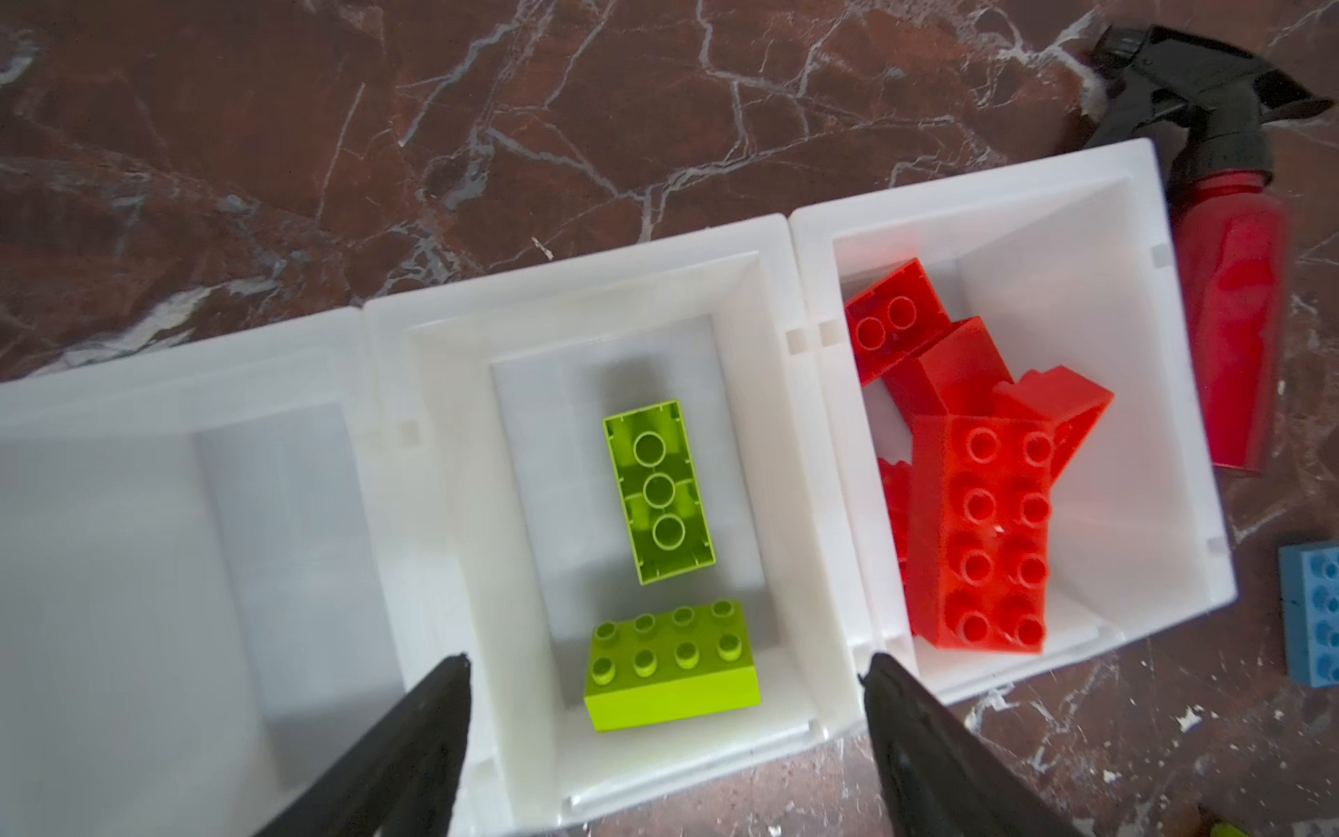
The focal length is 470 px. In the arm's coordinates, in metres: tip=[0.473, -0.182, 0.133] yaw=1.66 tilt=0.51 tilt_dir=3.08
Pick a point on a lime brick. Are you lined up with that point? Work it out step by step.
Lime brick: pixel (657, 492)
Going straight down, the gripper lands at: (642, 562)
Gap right in the picture: about 0.006 m
Gap up in the picture: about 0.027 m
Picture right, in the arm's axes = (cos(yaw), sin(yaw)) = (cos(1.66), sin(1.66)) = (-0.089, 0.996)
Picture up, in the arm's axes = (-sin(yaw), cos(yaw)) = (-0.996, -0.089)
Move = gap right * picture right + gap up * picture up = 0.006 * (-0.089, 0.996) + 0.027 * (-0.996, -0.089) = (-0.027, 0.004) m
Target = tip + move = (0.473, -0.182) + (-0.027, 0.004) = (0.446, -0.178) m
Distance to move = sqrt((-0.027)^2 + 0.004^2) = 0.027 m
Lined up (within 0.02 m)? 0.027 >= 0.02, so no
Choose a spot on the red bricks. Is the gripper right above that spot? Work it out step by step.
Red bricks: pixel (978, 536)
Going straight down, the gripper lands at: (642, 562)
Gap right in the picture: about 0.094 m
Gap up in the picture: about 0.020 m
Picture right, in the arm's axes = (cos(yaw), sin(yaw)) = (cos(1.66), sin(1.66)) = (-0.089, 0.996)
Picture up, in the arm's axes = (-sin(yaw), cos(yaw)) = (-0.996, -0.089)
Move = gap right * picture right + gap up * picture up = 0.094 * (-0.089, 0.996) + 0.020 * (-0.996, -0.089) = (-0.028, 0.092) m
Target = tip + move = (0.473, -0.182) + (-0.028, 0.092) = (0.445, -0.090) m
Distance to move = sqrt((-0.028)^2 + 0.092^2) = 0.096 m
Lined up (within 0.02 m)? 0.096 >= 0.02, so no
